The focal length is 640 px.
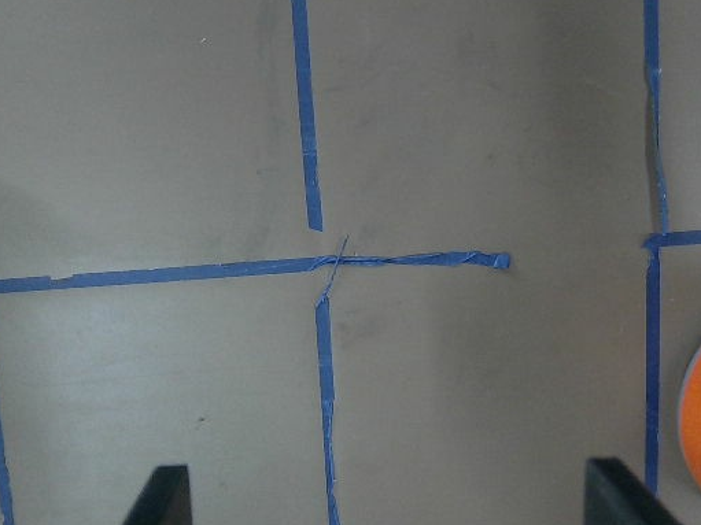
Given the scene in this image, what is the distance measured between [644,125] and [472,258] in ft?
0.484

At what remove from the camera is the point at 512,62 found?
42.9 centimetres

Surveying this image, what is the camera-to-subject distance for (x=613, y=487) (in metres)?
0.132

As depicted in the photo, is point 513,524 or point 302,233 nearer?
point 302,233

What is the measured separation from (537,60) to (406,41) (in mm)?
89

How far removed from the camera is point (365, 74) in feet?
1.404

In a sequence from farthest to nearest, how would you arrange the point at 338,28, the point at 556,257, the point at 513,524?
1. the point at 513,524
2. the point at 556,257
3. the point at 338,28

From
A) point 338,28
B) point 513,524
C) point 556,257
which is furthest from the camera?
point 513,524

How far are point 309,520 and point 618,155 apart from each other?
1.128 ft

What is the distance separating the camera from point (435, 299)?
1.490 feet

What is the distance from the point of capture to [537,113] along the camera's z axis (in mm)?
435

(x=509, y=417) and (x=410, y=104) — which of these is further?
(x=509, y=417)

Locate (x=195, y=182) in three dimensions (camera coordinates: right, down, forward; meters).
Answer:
(-0.107, -0.055, 0.436)

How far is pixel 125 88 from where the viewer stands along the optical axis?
0.425m

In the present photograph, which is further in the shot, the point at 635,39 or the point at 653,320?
the point at 653,320

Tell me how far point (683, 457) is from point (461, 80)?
321 mm

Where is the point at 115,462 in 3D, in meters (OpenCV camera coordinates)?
(-0.172, 0.147, 0.467)

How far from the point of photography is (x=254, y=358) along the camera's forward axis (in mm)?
457

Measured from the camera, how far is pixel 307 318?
17.86 inches

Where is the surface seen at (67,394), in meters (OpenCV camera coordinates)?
(-0.204, 0.095, 0.458)

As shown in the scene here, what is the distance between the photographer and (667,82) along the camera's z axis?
435 mm

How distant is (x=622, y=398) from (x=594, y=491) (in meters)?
0.361

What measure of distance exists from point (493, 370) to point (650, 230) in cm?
14.8
